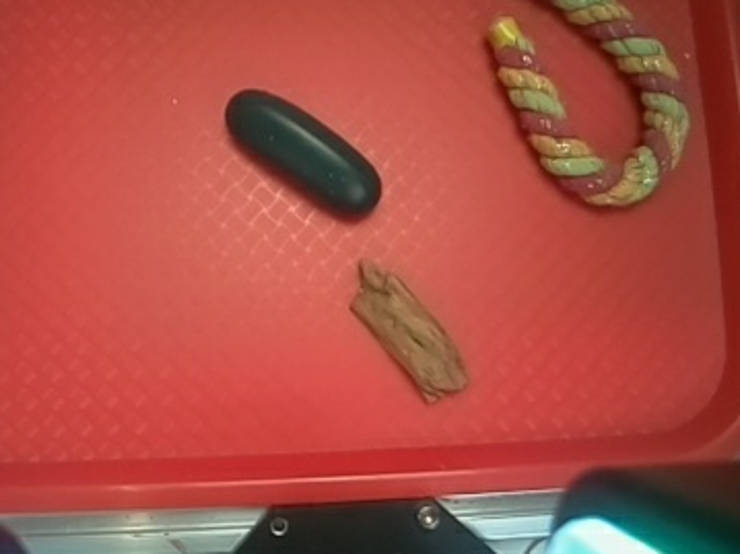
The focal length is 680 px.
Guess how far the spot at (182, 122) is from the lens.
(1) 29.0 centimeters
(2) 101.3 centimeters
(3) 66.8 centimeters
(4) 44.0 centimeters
(1)
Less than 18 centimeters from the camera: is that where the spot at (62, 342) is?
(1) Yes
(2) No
(2)
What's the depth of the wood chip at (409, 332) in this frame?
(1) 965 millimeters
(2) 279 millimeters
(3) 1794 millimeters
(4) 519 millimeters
(2)
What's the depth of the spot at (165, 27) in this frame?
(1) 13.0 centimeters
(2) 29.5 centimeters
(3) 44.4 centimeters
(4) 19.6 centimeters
(2)
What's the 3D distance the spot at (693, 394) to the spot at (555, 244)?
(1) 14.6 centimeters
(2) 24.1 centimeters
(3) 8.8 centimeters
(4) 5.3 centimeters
(3)
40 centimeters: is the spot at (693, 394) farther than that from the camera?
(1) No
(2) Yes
(1)
